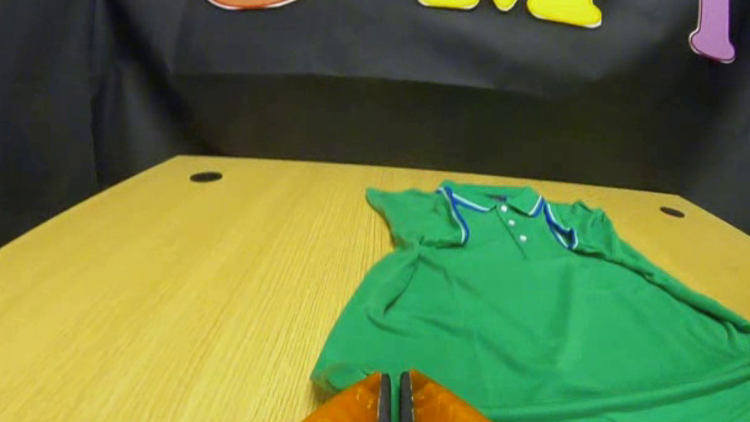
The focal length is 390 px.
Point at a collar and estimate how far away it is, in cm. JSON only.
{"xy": [521, 201], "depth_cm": 52.6}
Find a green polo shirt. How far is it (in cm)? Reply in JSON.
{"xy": [626, 375], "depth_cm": 21.9}
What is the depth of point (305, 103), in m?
0.654
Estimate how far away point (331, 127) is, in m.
0.675
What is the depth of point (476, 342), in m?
0.258
